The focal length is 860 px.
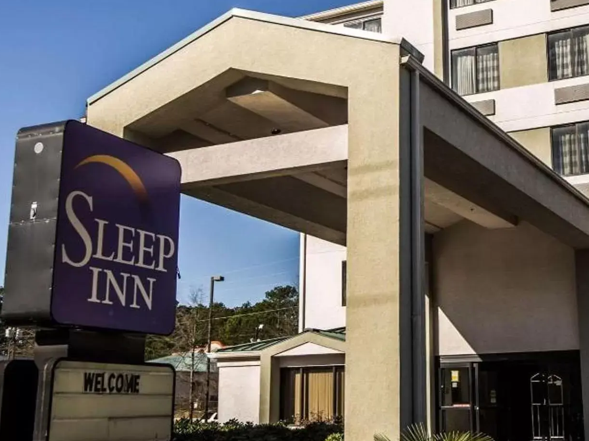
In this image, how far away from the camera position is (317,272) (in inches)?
1095

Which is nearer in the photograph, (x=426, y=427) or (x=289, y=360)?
(x=426, y=427)

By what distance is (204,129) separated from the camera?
1550 cm

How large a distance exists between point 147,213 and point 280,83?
3326 millimetres

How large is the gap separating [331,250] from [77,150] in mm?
17665

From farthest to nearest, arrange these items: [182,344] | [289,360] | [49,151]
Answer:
[182,344], [289,360], [49,151]

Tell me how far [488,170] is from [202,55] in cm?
523

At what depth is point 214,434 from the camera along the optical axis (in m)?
12.6

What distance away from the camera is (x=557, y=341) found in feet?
71.1

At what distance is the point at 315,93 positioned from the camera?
44.0 feet

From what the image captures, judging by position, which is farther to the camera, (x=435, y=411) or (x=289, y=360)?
(x=289, y=360)

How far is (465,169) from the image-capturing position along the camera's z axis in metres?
14.7

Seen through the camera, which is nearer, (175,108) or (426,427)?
(426,427)

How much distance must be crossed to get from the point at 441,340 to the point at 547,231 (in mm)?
5718

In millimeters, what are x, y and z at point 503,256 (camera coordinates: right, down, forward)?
(5707, 1004, 22895)

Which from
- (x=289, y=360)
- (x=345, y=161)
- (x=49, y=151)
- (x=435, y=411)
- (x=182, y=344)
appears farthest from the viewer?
(x=182, y=344)

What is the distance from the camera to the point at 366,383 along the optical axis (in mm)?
11116

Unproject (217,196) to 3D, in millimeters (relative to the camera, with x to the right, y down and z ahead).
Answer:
(-1401, -452, 16246)

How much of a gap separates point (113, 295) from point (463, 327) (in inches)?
580

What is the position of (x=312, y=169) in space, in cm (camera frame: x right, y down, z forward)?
(28, -77, 1294)

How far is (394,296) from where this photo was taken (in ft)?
36.6

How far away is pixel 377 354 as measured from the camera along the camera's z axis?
11.1 meters

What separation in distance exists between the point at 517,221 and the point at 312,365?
855 cm
